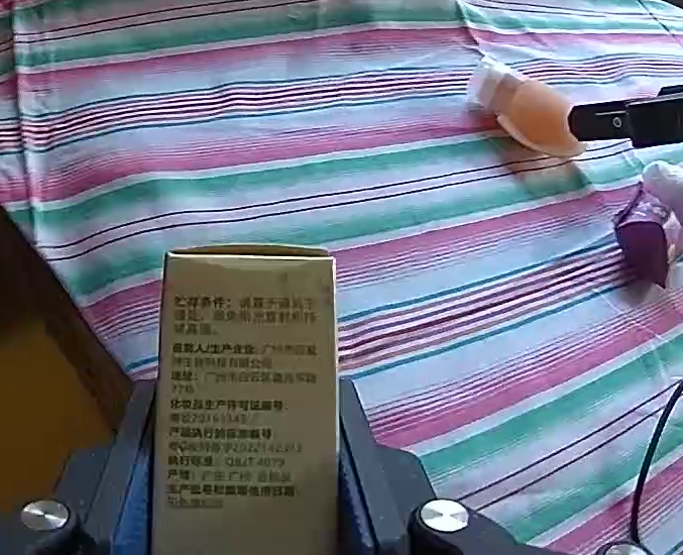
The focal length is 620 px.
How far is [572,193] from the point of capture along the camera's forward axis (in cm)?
40.4

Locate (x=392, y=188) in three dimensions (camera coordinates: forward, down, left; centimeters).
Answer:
(36.5, -5.2, -3.1)

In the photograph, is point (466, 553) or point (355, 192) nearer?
point (466, 553)

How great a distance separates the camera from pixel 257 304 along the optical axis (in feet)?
0.347

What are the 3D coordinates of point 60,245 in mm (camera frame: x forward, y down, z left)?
(290, -15, 142)

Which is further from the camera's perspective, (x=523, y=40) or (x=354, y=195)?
(x=523, y=40)

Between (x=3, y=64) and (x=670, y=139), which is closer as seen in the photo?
(x=670, y=139)

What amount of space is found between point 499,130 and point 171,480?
38.3 cm

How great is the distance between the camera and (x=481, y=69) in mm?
419

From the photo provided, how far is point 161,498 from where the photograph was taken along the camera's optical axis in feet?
0.303

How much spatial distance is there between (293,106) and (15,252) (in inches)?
8.25

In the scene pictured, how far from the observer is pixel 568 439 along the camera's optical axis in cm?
28.9

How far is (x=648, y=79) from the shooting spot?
0.532 meters

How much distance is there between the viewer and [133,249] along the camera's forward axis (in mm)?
294

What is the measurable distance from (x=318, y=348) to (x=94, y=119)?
29.6 cm

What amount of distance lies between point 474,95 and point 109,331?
30.0 cm

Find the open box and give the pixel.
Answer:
(44, 296)

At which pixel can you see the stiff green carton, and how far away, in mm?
(246, 437), 98 mm

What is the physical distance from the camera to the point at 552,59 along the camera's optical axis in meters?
0.503
